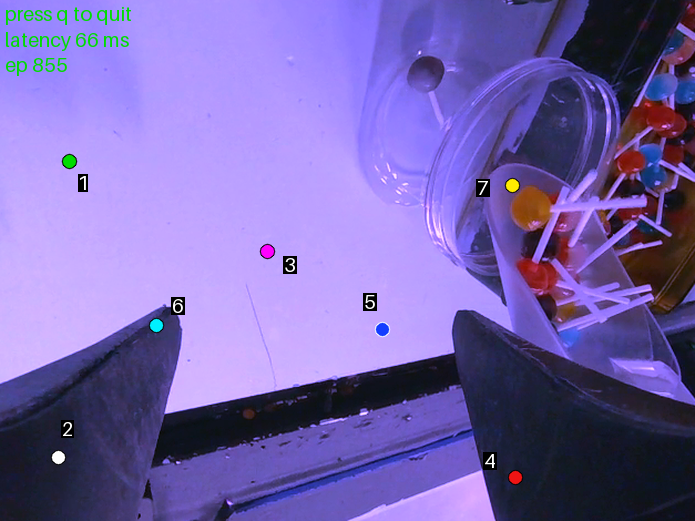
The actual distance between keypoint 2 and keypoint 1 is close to 114 mm.
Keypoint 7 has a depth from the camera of 177 mm.
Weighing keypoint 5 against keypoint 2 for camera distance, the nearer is keypoint 2.
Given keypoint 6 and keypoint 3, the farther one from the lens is keypoint 3.
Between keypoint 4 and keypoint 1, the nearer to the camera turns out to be keypoint 4.
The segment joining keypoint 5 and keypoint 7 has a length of 131 mm.
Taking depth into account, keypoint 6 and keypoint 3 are 95 mm apart.
